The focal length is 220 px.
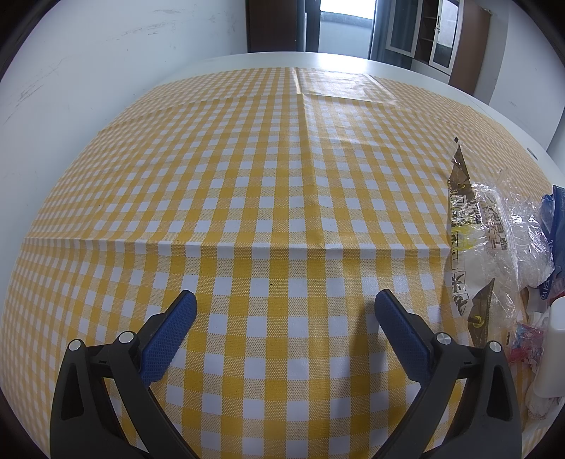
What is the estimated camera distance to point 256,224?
0.149 meters

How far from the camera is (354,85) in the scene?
360 mm

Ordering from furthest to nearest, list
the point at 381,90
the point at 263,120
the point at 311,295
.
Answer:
the point at 381,90, the point at 263,120, the point at 311,295

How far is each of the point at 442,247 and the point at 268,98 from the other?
1.000ft

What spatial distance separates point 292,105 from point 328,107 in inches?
2.04

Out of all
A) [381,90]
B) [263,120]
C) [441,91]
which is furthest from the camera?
[441,91]

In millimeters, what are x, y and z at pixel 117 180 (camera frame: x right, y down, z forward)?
(-190, -60, 186)

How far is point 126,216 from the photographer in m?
0.155

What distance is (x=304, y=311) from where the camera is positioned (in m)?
0.114

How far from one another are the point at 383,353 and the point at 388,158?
18.4 cm

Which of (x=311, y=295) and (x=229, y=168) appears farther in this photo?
(x=229, y=168)

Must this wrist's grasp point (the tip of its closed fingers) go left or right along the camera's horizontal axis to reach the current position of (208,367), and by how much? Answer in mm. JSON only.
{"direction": "left", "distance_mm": 41}

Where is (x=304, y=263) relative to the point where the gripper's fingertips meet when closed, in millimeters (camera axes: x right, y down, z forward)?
(11, -17, 0)

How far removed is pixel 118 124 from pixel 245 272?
43.1 cm

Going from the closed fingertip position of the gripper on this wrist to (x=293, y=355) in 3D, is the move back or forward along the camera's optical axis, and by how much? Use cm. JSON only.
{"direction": "back", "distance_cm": 3.1}

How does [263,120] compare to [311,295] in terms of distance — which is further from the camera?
[263,120]

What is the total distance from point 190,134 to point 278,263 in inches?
8.12

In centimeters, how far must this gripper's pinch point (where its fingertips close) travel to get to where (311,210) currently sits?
6.0

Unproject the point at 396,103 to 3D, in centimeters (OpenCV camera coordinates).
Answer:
(20.4, -24.5, 31.6)

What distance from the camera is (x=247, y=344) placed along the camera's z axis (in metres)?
0.103

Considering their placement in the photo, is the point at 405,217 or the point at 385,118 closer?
the point at 405,217

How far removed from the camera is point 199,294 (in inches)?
4.67

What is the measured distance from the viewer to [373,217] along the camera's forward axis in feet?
0.502

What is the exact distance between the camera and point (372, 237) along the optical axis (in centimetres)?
14.2

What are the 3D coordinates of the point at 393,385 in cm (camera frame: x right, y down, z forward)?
(5.6, 7.9, 8.4)

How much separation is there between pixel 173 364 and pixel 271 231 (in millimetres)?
104

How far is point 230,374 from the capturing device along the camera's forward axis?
0.305 feet
